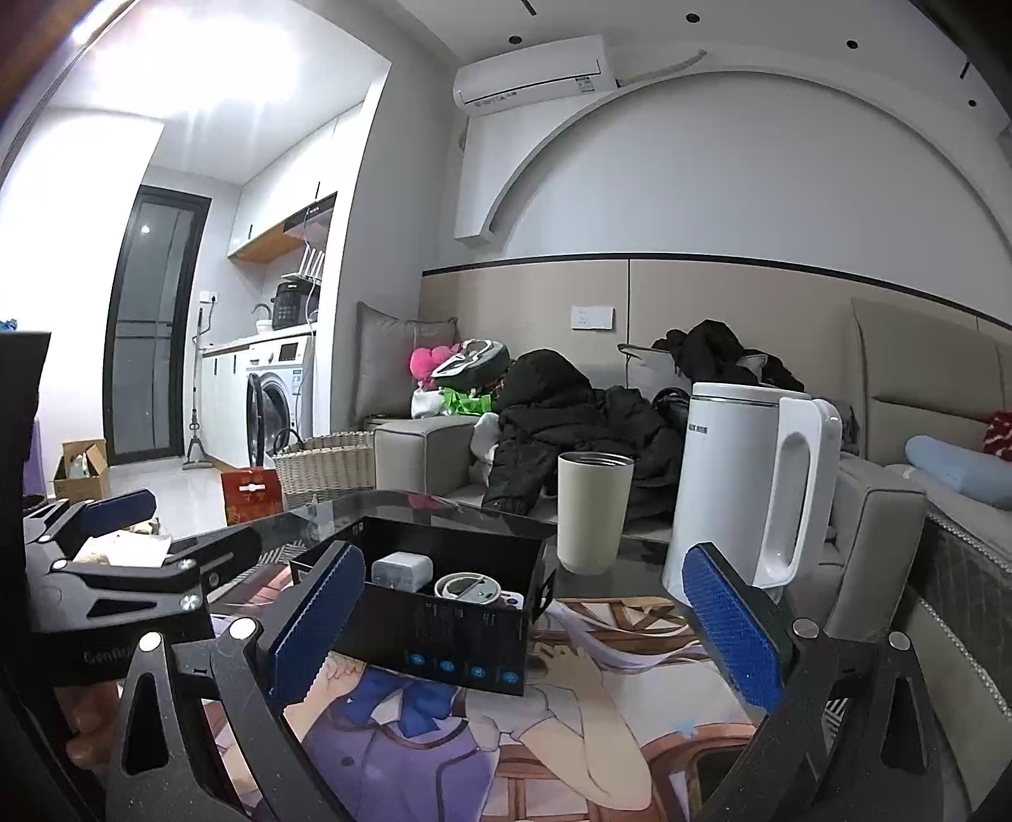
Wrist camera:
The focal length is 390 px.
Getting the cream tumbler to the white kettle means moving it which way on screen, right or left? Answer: right
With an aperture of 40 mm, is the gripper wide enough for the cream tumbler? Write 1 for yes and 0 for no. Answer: 0
